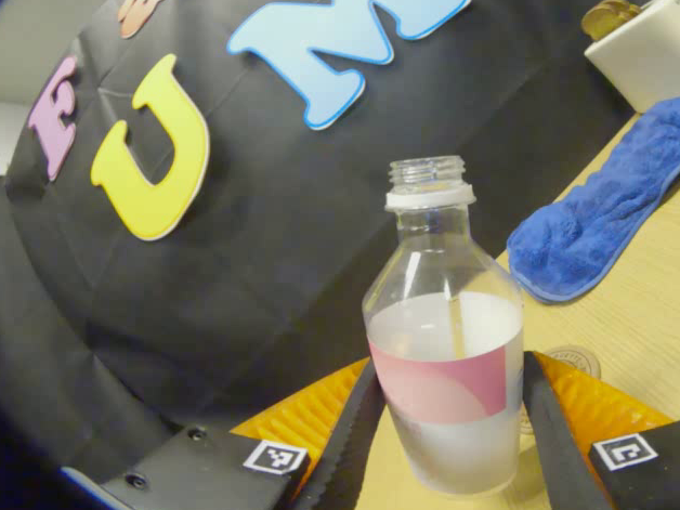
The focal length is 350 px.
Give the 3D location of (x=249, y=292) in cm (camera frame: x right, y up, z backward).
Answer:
(-16.1, -7.7, -59.5)

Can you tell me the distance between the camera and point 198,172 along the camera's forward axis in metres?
0.548

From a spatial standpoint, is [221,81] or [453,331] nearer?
[453,331]

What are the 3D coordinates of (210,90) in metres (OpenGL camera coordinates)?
(-0.245, 0.301, -0.510)

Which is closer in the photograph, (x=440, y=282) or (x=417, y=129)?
(x=440, y=282)

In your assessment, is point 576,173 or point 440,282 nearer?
point 440,282

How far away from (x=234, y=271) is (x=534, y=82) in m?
0.604

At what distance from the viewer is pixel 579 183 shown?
1.395 feet

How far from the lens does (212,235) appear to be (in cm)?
58.0

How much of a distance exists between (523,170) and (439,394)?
1.521 feet

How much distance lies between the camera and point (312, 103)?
477mm

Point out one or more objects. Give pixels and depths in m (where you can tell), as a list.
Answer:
- round coaster [574,358]
- white toaster [666,48]: 0.211 m
- blue towel [612,205]: 0.271 m

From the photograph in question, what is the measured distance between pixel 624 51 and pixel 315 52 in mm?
474

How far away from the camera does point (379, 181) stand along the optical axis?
49.5 centimetres

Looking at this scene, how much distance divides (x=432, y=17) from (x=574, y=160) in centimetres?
34.7

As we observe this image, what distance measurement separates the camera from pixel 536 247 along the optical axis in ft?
1.069

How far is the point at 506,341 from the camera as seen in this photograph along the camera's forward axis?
0.099 metres

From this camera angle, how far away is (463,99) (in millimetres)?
435
